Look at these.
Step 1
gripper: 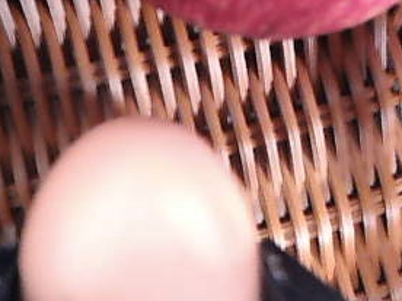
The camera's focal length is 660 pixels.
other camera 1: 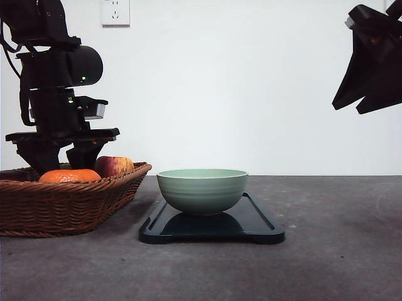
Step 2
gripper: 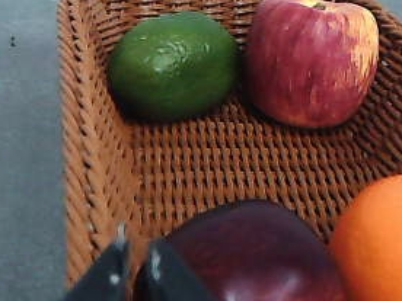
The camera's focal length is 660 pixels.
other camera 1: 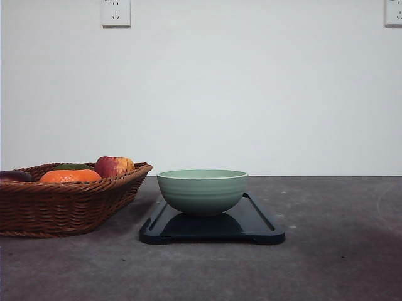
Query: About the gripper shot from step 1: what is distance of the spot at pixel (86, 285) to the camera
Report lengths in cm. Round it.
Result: 10
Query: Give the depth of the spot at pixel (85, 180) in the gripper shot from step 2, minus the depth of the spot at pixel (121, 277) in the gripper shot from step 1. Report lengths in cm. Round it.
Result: 14
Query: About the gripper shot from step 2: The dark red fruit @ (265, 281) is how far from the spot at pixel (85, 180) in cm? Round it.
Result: 7
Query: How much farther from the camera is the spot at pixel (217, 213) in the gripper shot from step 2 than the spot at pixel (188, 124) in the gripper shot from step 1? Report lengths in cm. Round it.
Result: 9
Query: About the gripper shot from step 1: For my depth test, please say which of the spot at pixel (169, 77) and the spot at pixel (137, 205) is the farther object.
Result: spot at pixel (169, 77)
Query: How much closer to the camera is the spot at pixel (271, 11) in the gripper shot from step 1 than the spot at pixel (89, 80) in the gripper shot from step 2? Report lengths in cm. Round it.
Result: 21
